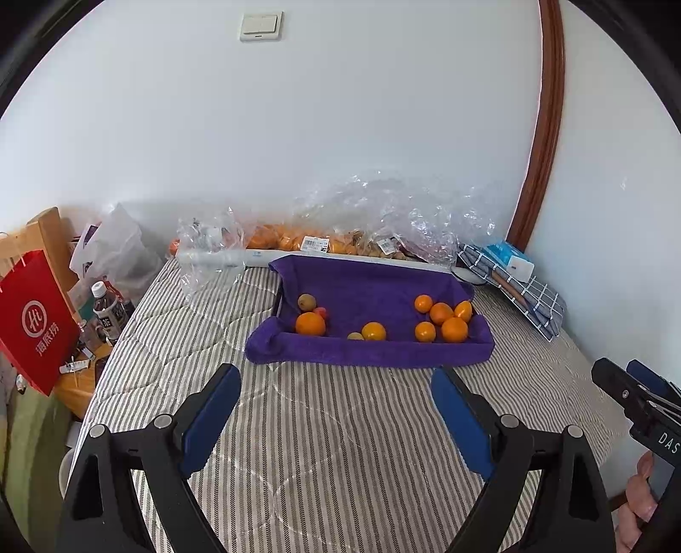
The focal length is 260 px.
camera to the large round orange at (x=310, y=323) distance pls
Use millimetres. 344 millimetres.
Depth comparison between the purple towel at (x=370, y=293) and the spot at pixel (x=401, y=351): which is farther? The purple towel at (x=370, y=293).
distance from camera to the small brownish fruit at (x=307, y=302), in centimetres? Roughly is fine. 39 centimetres.
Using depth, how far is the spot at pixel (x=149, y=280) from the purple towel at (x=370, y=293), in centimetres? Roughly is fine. 52 centimetres.
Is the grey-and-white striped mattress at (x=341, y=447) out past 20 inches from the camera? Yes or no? No.
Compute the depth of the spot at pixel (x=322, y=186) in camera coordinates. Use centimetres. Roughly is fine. 56 centimetres.
